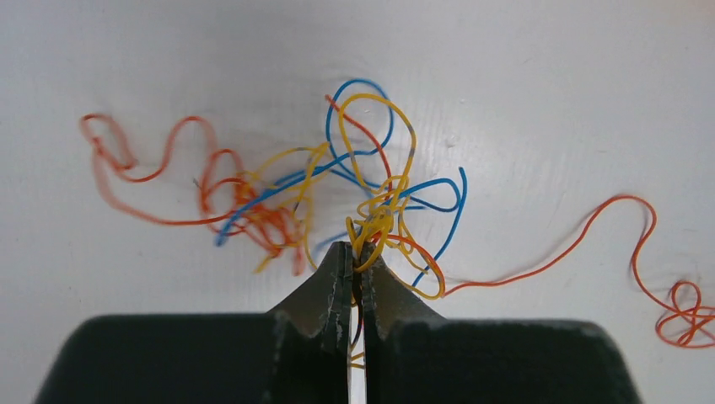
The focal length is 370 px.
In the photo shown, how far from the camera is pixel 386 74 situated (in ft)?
0.60

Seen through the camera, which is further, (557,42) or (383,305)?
(557,42)

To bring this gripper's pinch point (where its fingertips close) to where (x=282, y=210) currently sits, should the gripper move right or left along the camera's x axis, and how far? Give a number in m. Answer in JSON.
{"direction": "left", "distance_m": 0.041}

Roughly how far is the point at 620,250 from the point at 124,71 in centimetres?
29.2

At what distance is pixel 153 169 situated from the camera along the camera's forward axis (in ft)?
0.60

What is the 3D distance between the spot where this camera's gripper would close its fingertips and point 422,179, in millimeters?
69

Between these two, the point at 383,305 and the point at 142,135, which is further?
the point at 142,135

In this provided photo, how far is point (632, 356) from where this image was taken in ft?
0.82

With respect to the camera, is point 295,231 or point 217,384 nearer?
point 217,384

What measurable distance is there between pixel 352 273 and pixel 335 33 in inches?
4.88

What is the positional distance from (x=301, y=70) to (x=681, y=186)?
232 mm

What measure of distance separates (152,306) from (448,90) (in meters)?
0.20

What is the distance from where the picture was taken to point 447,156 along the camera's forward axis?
0.647ft

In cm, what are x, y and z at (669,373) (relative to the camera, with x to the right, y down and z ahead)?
(21.8, 11.9, 25.7)

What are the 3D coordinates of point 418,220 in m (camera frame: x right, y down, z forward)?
(0.031, 0.008, 0.205)

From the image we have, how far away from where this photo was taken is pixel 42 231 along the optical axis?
0.18 m

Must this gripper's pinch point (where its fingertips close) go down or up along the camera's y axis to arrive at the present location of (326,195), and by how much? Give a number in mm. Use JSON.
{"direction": "up", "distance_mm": 24}

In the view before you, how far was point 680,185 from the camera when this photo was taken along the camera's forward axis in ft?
0.71

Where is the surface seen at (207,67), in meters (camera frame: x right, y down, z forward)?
(-0.074, -0.066, 0.173)

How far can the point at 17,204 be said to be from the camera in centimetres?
17.9

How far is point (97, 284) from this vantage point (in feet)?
0.64

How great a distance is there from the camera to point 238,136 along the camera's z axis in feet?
0.60

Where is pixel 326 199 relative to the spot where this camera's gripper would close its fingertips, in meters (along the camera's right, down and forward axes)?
(-0.018, -0.022, 0.047)

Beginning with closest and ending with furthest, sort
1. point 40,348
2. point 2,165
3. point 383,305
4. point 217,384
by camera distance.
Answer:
point 217,384 → point 383,305 → point 2,165 → point 40,348

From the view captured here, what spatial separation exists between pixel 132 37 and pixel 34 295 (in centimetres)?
14.5

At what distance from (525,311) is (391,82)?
163 mm

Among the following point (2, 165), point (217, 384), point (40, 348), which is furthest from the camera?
point (40, 348)
